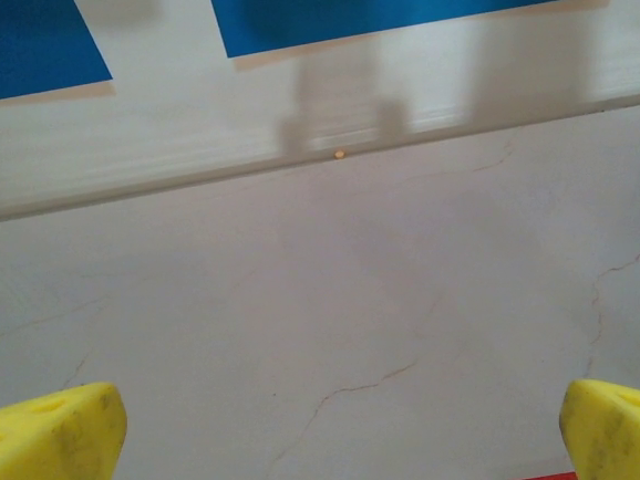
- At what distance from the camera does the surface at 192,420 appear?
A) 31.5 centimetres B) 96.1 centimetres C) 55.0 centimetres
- A
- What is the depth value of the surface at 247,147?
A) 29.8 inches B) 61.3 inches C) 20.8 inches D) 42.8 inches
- C
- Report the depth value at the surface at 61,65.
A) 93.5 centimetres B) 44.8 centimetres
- B
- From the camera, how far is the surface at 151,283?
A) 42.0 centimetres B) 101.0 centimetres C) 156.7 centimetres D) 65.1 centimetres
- A
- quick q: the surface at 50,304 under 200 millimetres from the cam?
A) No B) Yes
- A
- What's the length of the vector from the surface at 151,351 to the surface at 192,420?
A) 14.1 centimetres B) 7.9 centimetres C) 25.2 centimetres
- B
